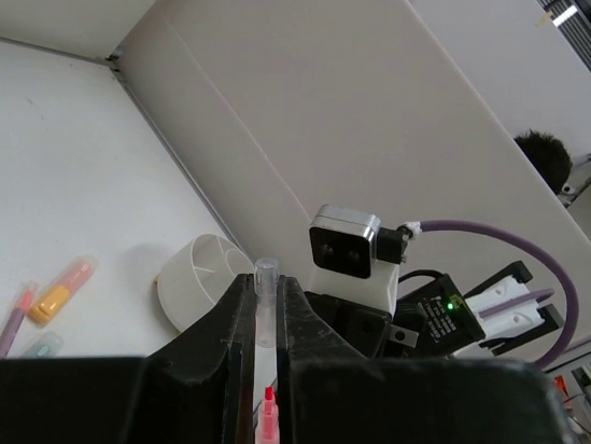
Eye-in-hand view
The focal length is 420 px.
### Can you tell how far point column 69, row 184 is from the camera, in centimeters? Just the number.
59.0

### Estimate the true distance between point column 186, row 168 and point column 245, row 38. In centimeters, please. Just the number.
29.8

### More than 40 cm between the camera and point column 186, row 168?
yep

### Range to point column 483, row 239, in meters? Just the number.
0.777

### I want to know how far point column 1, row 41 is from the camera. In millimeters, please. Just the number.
655

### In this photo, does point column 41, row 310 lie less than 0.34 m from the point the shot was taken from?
nope

